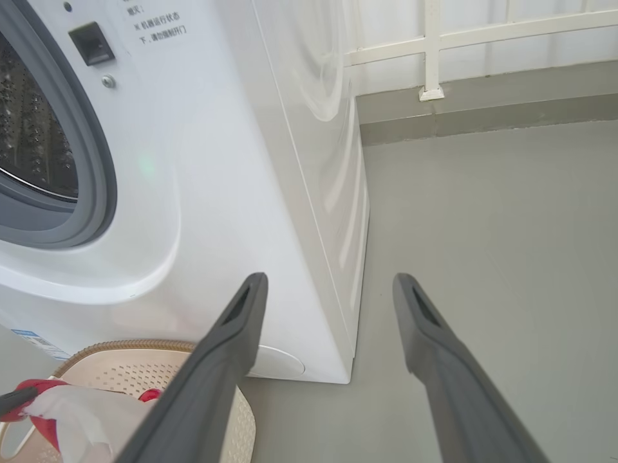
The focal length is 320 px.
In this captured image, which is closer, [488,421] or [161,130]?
[488,421]

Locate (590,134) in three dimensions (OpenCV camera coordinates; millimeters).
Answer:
(785, -274, 854)

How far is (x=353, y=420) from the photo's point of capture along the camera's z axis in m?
0.434

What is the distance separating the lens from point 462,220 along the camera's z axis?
71.1 cm

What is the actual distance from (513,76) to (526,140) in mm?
310

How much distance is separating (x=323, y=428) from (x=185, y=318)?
0.255 meters

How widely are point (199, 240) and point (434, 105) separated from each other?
974 mm

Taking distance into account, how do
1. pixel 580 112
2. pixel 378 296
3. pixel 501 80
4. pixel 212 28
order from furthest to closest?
pixel 501 80
pixel 580 112
pixel 378 296
pixel 212 28

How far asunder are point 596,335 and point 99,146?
0.677m

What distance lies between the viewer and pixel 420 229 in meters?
0.716

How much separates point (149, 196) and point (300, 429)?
0.381 m

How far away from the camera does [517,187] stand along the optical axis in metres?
0.753

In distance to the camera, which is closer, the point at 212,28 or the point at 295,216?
the point at 212,28

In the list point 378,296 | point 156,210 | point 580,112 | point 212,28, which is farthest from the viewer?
point 580,112

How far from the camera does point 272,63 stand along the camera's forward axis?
0.235 meters

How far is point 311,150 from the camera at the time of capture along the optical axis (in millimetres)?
318

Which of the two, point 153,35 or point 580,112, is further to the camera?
point 580,112

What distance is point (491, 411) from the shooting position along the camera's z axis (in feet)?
0.189

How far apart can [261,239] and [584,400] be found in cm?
47.9

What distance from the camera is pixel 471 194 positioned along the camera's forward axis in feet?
2.533

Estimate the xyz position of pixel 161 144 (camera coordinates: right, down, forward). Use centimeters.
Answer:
(-11.5, -6.7, 25.3)

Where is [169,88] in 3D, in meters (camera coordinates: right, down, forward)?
(-0.086, -0.088, 0.204)

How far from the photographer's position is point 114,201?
12.34 inches
